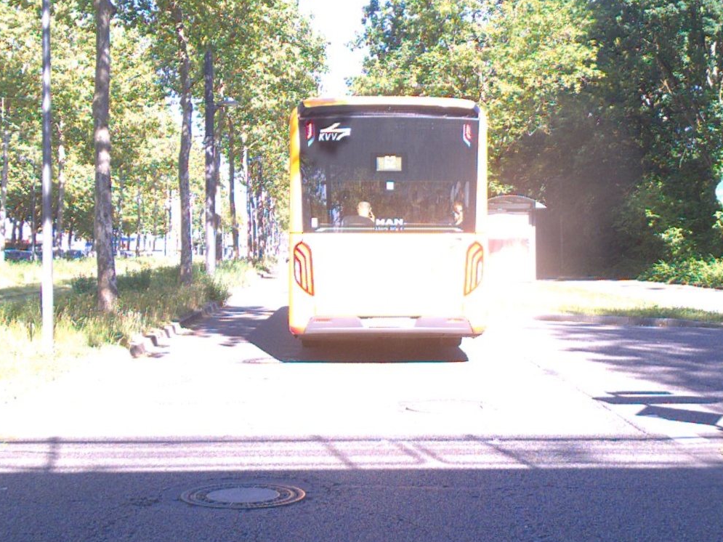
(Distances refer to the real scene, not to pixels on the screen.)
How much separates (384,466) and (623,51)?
39.2 metres

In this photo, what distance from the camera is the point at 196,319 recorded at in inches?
934

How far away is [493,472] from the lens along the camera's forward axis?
26.3 feet

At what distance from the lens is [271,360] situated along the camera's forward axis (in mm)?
15574

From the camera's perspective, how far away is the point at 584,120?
4573 centimetres

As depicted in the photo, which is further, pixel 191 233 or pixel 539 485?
pixel 191 233

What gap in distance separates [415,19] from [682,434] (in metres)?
38.1

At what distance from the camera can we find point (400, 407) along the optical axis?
36.4 ft

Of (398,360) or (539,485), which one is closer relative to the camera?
(539,485)

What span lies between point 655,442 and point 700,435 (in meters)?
0.47

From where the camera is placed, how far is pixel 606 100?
49080 millimetres

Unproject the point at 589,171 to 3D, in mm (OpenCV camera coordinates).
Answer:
(10122, -4209, 51732)

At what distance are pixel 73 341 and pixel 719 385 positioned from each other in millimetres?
8610

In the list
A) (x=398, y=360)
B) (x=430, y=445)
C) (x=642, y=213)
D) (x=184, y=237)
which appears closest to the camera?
(x=430, y=445)

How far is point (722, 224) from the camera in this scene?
37407 mm

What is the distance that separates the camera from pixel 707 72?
124 feet

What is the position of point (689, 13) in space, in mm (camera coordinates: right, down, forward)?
(10752, -8045, 38059)

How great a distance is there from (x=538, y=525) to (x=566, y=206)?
48445 mm

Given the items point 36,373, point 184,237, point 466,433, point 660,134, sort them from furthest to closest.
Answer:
1. point 660,134
2. point 184,237
3. point 36,373
4. point 466,433

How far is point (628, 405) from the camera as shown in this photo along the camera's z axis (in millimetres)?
11056

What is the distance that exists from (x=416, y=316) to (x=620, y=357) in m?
2.98

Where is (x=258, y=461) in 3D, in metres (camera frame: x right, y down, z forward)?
(-0.73, 1.29, 8.38)

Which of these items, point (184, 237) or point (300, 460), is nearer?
point (300, 460)
